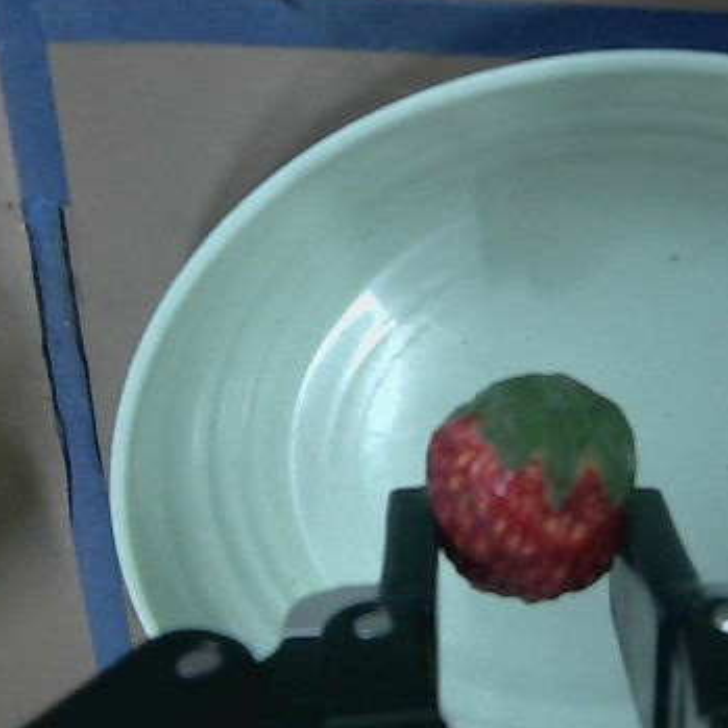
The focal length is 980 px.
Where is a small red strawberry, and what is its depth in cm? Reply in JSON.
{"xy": [532, 462], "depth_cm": 13.8}
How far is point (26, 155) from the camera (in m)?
0.186
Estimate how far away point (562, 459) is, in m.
0.138
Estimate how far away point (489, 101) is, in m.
0.155
